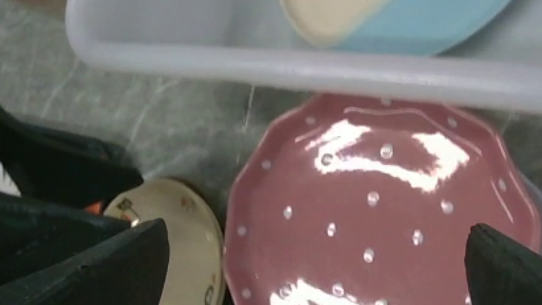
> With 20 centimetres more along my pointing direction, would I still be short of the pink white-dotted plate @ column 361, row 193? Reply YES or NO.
NO
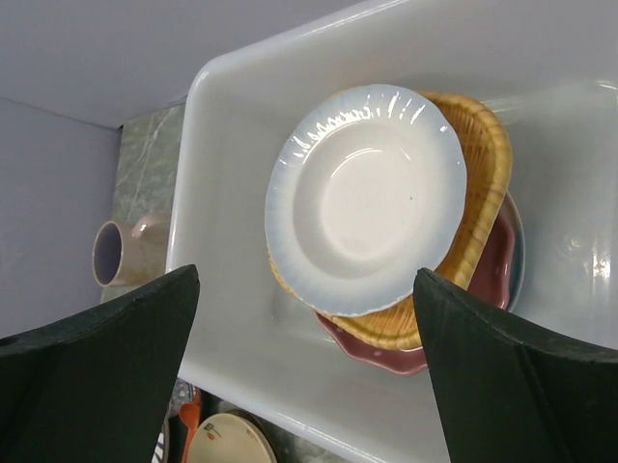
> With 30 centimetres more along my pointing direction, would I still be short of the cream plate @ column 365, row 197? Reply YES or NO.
NO
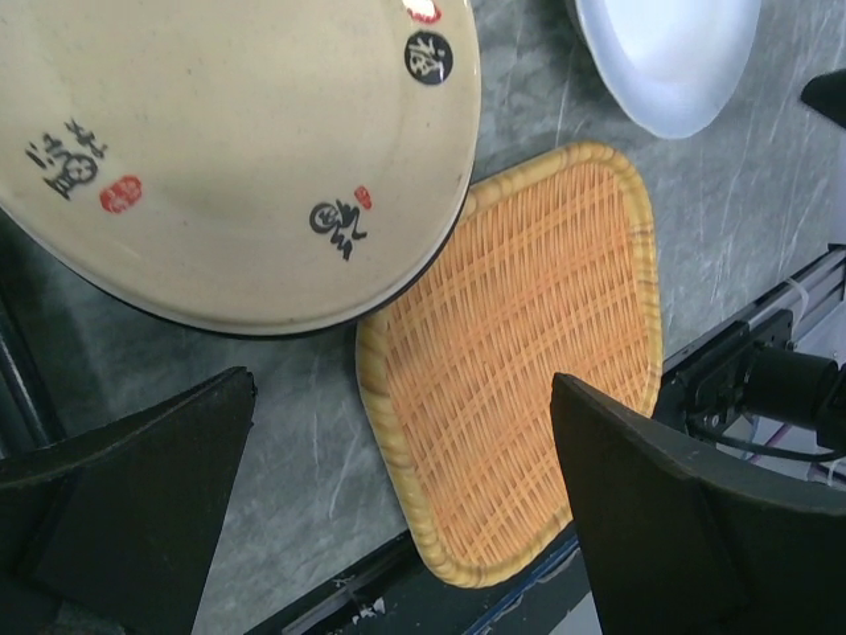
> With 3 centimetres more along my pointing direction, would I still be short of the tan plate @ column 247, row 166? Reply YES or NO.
YES
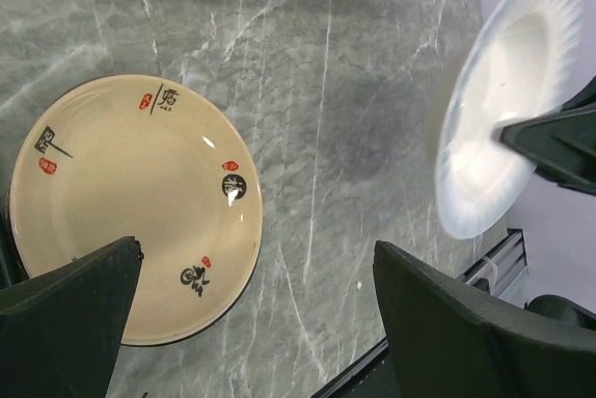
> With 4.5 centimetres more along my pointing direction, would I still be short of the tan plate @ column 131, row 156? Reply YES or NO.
YES
